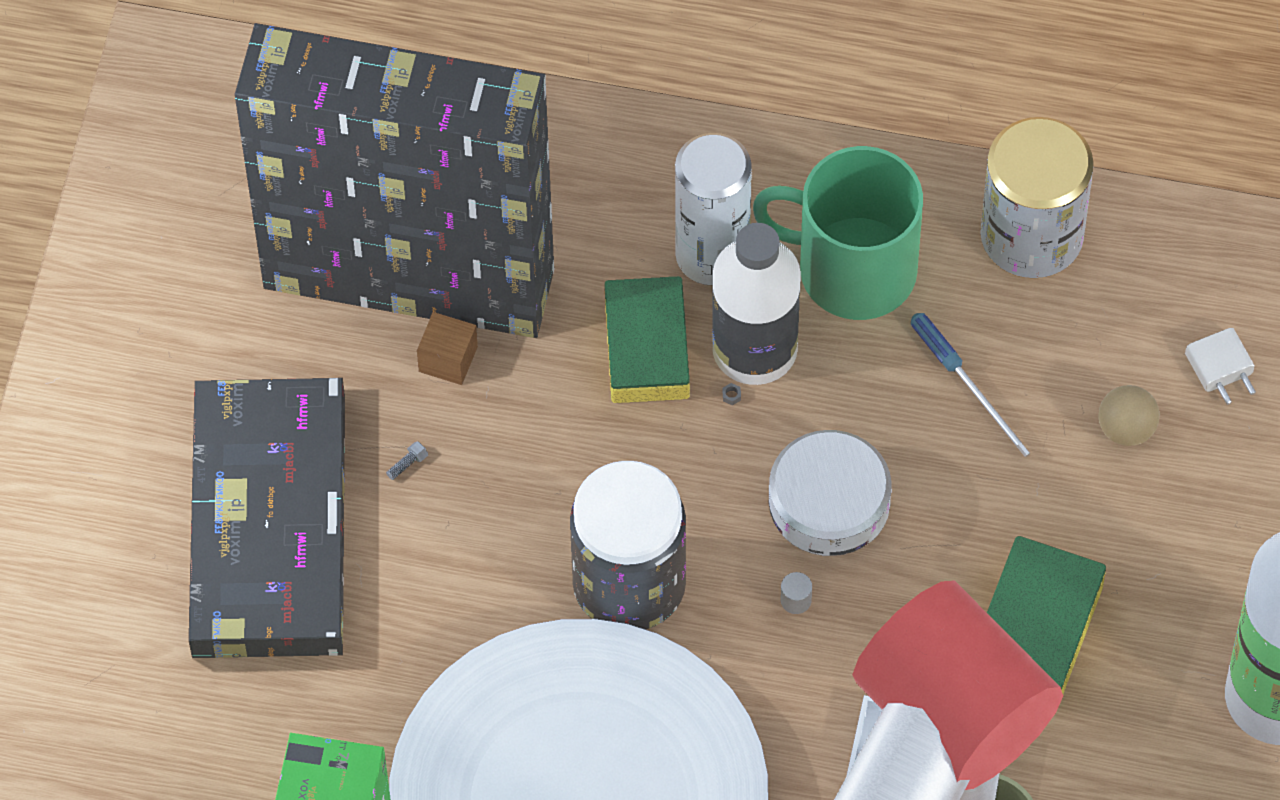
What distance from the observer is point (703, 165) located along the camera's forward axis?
12.007 ft

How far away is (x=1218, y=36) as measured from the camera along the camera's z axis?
4.75 m

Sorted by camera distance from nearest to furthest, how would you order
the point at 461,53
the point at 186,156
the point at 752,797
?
the point at 752,797, the point at 186,156, the point at 461,53

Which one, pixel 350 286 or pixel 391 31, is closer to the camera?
pixel 350 286

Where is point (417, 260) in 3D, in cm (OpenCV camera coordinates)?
(-15.6, -9.8, 368.2)

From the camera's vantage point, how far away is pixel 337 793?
337.5 centimetres

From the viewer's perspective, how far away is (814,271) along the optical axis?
3724 mm

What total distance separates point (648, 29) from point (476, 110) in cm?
124.8

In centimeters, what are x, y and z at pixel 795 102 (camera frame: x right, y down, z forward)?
(13.9, -26.6, 471.7)

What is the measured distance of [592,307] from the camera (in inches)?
148.09

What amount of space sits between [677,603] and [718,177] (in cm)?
29.7

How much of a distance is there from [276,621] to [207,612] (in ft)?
0.16

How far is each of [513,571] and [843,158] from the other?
1.223 feet

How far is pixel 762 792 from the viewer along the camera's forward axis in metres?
3.56

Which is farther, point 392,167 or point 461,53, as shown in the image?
point 461,53

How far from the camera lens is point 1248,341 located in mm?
3745

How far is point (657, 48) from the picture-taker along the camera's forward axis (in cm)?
474.4
